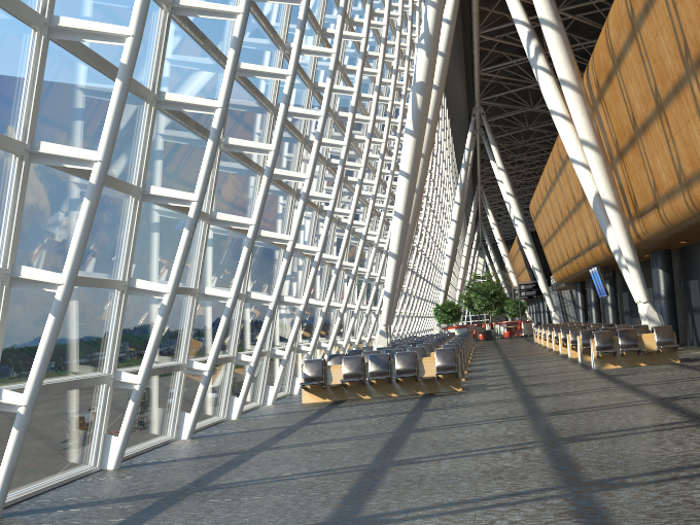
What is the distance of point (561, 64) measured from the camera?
24.2 m

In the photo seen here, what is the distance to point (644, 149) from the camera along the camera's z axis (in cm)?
2086

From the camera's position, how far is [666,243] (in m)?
25.3

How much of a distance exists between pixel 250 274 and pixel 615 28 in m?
9.80

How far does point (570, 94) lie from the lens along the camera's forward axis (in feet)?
79.8

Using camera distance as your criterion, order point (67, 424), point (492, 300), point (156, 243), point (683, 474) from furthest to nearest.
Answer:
point (492, 300)
point (156, 243)
point (67, 424)
point (683, 474)

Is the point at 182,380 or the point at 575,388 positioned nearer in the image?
the point at 182,380

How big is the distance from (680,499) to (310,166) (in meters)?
10.8

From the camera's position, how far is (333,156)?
22.7 meters

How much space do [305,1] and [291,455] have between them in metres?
6.73

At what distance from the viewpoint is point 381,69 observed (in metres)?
21.5

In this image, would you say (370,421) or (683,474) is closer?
(683,474)

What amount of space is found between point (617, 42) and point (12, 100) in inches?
604

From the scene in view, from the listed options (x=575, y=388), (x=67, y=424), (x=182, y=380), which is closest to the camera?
(x=67, y=424)

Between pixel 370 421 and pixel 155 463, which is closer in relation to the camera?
pixel 155 463

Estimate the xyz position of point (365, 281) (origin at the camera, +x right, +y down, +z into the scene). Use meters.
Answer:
(0.47, 0.57, 26.71)

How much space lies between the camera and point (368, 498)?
7367 mm

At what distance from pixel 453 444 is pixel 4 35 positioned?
243 inches

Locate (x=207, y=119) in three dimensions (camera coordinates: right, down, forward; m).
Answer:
(-2.01, -2.01, 13.05)

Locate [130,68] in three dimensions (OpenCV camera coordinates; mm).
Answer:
(-1914, -1683, 8085)

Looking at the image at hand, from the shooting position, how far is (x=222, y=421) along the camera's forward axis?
623 inches

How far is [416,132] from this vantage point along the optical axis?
24968mm

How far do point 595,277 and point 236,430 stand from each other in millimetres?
25832
